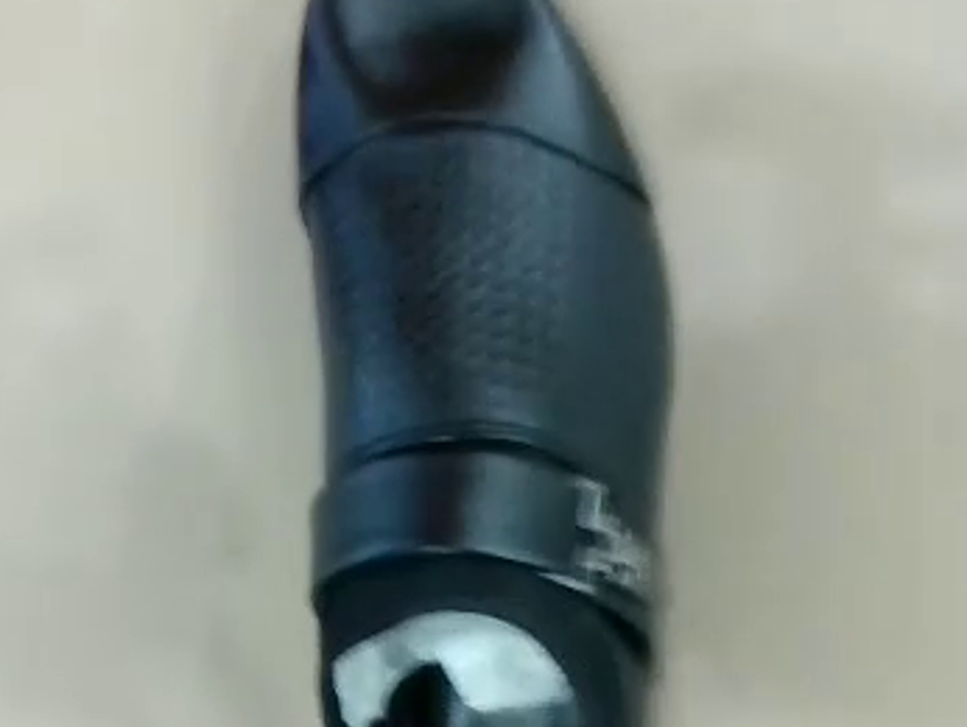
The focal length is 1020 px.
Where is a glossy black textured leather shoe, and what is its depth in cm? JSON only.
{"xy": [493, 306], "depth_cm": 21.6}
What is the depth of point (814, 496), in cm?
26.3
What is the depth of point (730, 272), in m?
0.252
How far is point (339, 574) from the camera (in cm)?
21.2
